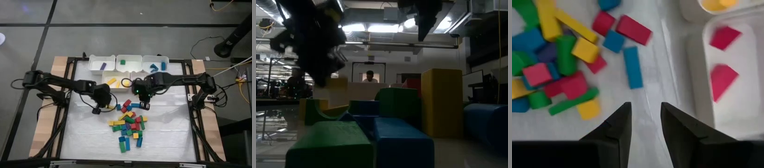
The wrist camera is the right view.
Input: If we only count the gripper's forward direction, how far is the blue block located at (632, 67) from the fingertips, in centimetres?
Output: 16.8 cm
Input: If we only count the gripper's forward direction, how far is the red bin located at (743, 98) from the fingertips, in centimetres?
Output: 16.7 cm
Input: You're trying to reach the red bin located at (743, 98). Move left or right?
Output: Right
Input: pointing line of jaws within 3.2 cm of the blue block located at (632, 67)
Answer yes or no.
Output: Yes
